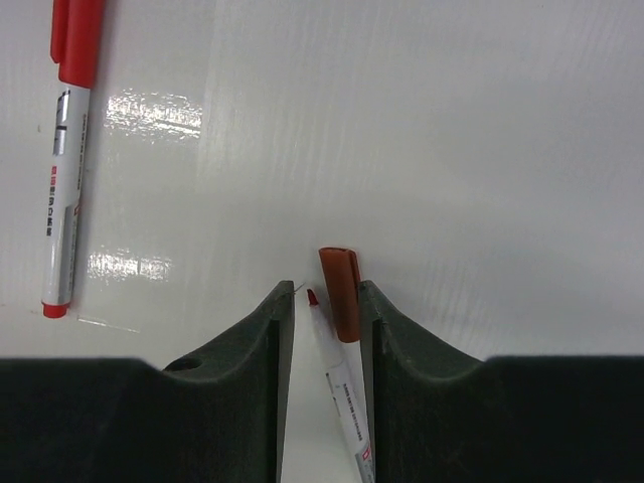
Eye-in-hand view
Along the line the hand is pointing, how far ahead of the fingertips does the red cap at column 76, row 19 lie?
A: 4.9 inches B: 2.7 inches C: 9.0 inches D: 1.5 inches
B
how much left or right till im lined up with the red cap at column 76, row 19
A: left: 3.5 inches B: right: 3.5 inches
A
